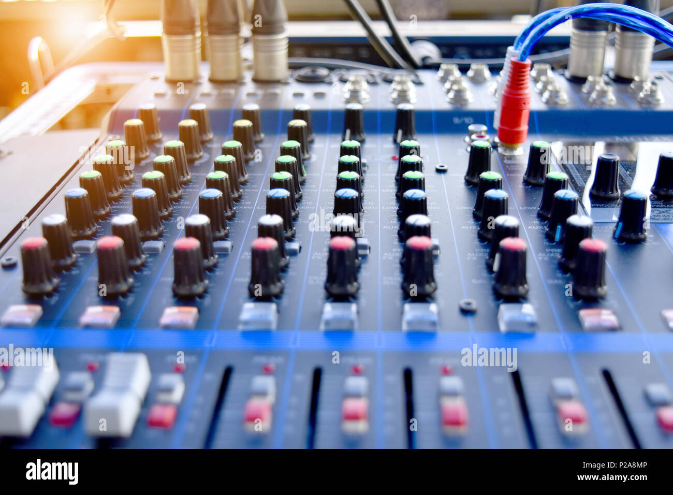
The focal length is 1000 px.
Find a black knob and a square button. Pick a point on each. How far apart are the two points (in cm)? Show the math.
Black knob: pixel (511, 268), depth ≈ 28.9 cm
Square button: pixel (100, 316), depth ≈ 28.3 cm
Gap in the image plane ≈ 11.8 cm
Depth gap = 28.9 - 28.3 = 0.6 cm
Total distance = √(gap in the image plane² + depth gap²) = √(11.8² + 0.6²) = 11.8 cm
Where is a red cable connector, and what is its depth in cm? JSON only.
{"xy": [515, 105], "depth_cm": 38.4}
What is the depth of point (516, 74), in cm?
38.1
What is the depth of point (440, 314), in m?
0.29
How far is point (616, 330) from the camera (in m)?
0.28
